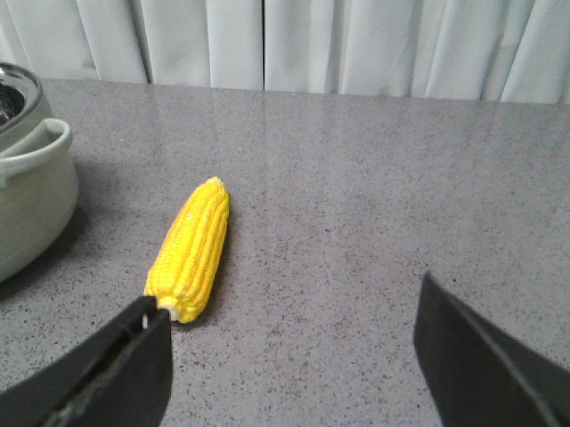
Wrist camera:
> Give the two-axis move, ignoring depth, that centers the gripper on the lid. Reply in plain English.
Relative to where the gripper currently aims, the lid lies 0.247 m left and 0.028 m up.
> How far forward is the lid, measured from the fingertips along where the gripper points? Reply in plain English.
The gripper's remaining advance to be level with the lid is 0.320 m.
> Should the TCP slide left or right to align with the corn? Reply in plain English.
In this image, the corn sits on the gripper's left.
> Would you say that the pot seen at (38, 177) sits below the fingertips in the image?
No.
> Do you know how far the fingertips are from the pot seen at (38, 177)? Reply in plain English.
The pot lies roughly 0.313 m from the fingertips.
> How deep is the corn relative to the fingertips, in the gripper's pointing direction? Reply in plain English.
The fingertips would draw even with the corn after a forward move of 0.195 m.
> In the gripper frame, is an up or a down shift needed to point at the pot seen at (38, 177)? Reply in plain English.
In gripper coordinates, the vertical direction toward the pot seen at (38, 177) is down.
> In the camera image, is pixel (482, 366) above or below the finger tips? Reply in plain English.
Pixel (482, 366) appears below the finger tips in the camera image.
